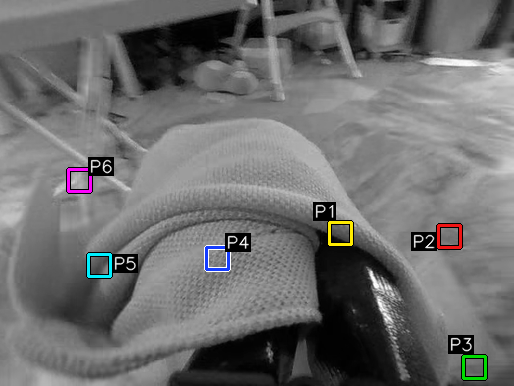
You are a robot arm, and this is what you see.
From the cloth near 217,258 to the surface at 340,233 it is 0.024 m.
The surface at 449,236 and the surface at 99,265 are 1.195 m apart.
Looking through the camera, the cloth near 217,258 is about 0.058 m away.
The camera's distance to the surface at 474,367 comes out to 0.804 m.
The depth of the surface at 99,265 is 0.078 m.
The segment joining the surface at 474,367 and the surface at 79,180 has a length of 1.325 m.
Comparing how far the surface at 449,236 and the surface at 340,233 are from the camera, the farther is the surface at 449,236.
